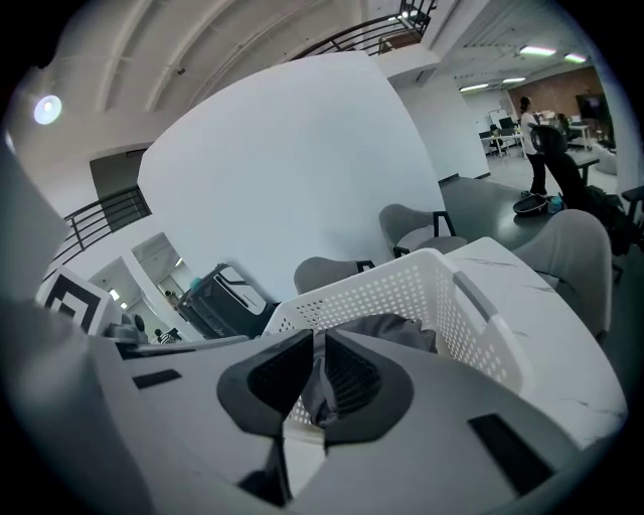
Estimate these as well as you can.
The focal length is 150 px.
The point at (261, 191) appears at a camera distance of 134.9 centimeters.
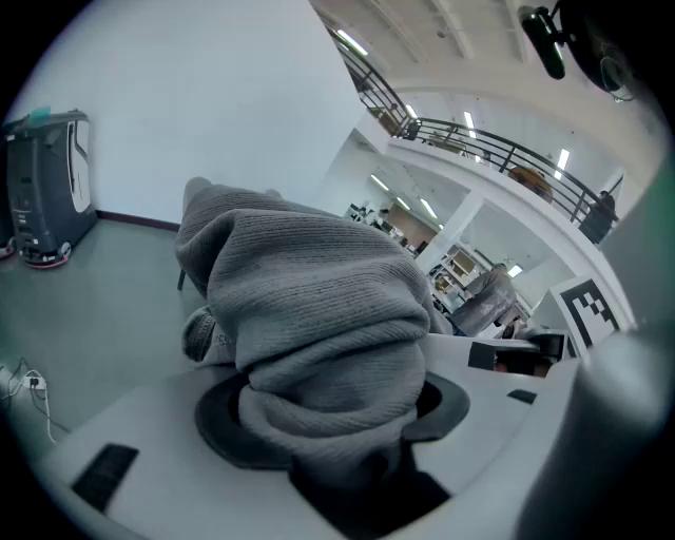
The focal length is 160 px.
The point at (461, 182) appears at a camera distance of 199.5 centimeters.
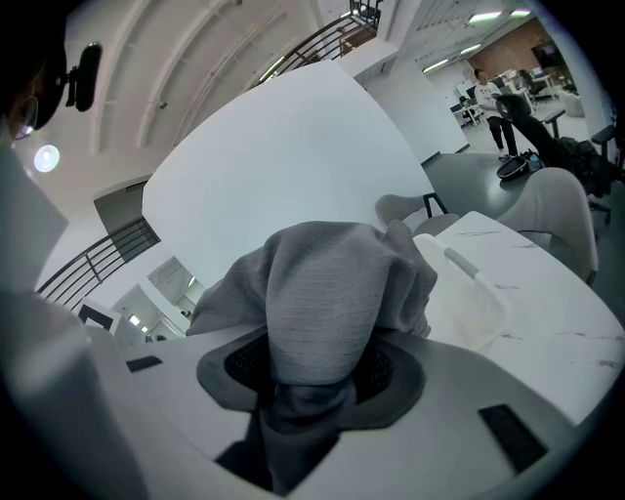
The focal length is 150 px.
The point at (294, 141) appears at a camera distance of 111.6 centimeters.
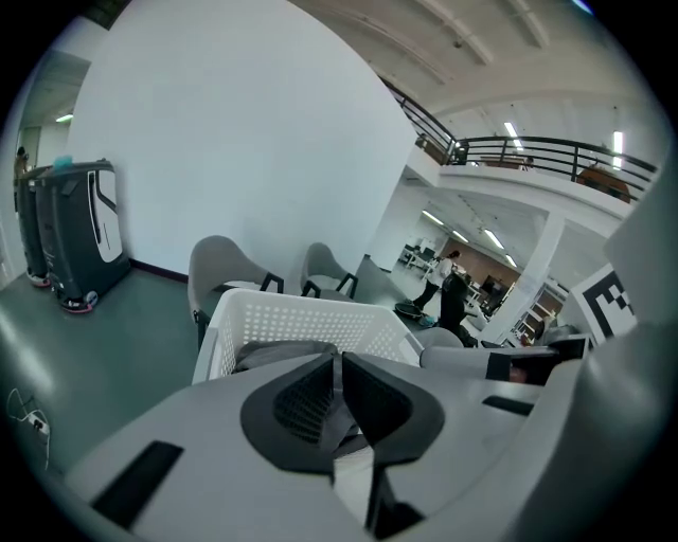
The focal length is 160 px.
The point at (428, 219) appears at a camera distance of 520.9 centimeters.
